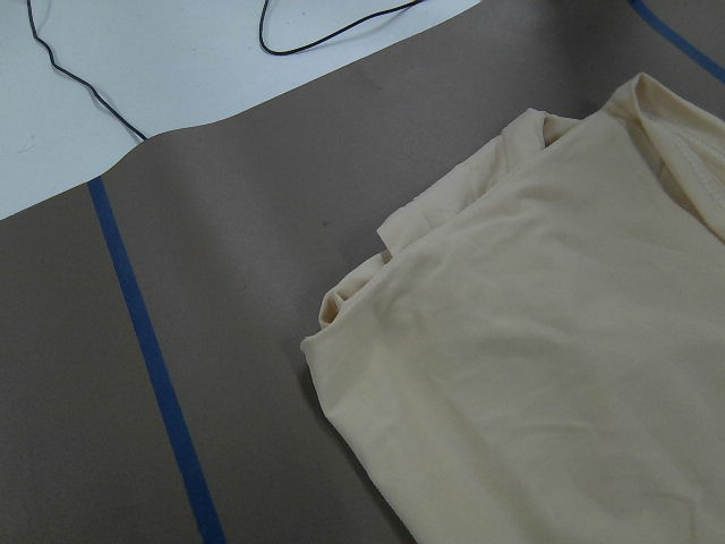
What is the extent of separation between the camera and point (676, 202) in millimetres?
304

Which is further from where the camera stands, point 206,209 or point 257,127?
point 257,127

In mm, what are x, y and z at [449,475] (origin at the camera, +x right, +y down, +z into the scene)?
(40, 93, 245)

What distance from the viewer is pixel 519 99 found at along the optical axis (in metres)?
0.354

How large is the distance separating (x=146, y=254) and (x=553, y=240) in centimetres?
24.1

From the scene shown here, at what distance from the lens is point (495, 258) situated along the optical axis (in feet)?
0.939

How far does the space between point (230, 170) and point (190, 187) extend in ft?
0.091

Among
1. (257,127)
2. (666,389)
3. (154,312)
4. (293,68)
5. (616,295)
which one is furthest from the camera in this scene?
(293,68)

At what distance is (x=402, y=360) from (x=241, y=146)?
187mm

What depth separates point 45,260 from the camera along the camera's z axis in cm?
32.8

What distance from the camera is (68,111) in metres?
0.550

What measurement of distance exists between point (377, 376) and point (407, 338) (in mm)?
25

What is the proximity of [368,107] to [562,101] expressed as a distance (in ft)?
0.424

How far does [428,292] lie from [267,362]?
3.67 inches

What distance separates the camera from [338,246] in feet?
1.025

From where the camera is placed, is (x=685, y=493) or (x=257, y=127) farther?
(x=257, y=127)

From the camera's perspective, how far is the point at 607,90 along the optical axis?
0.350 m

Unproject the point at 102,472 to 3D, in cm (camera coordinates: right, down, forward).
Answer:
(-13.0, 9.8, 26.3)

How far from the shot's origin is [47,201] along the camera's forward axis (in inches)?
13.86

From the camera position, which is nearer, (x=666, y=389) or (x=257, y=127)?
(x=666, y=389)

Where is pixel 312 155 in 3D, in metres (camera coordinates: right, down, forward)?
(-0.034, -0.079, 0.347)

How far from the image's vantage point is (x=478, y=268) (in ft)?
0.928

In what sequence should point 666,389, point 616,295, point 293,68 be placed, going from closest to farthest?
1. point 666,389
2. point 616,295
3. point 293,68
